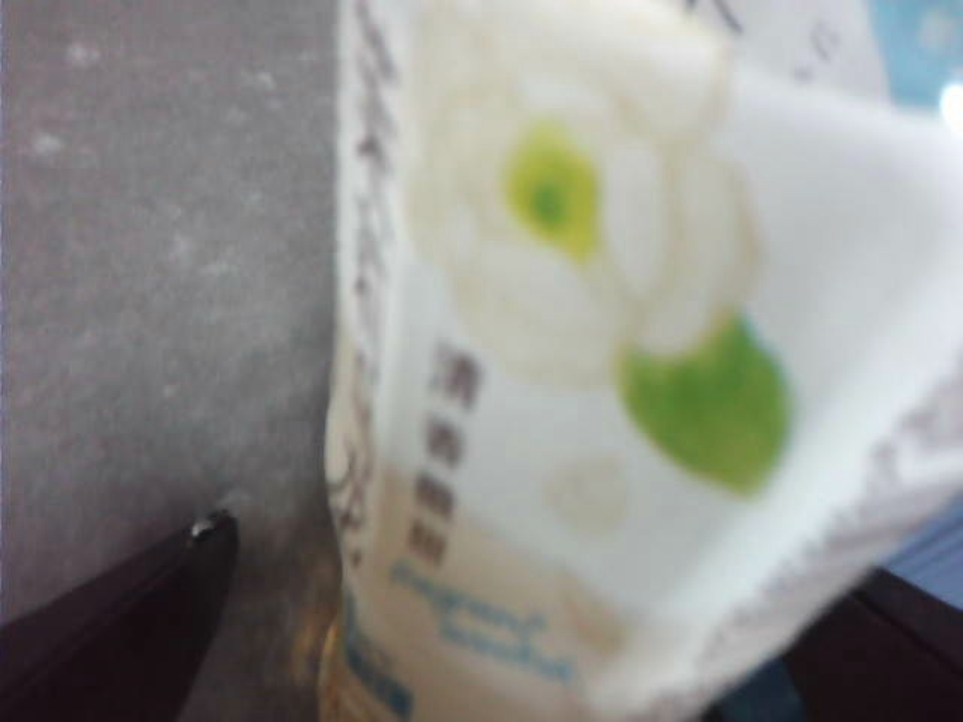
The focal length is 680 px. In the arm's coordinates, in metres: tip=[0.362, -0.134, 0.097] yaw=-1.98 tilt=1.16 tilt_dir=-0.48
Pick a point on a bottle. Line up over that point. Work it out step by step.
Bottle: pixel (602, 376)
Spot straight below the gripper: (497, 525)
Gap right in the image ~ 0.014 m
Gap up in the image ~ 0.011 m
Image right, in the arm's axes = (cos(yaw), sin(yaw)) = (cos(-1.98), sin(-1.98)) = (-0.398, -0.917)
Image up, in the arm's axes = (-sin(yaw), cos(yaw)) = (0.917, -0.398)
Move = gap right * image right + gap up * image up = 0.014 * (-0.398, -0.917) + 0.011 * (0.917, -0.398) = (0.005, -0.017) m
New position = tip + move = (0.362, -0.134) + (0.005, -0.017) = (0.367, -0.151) m
Length of the move = sqrt(0.005**2 + (-0.017)**2) = 0.018 m
Lined up already (within 0.02 m)? 0.018 < 0.02, so yes
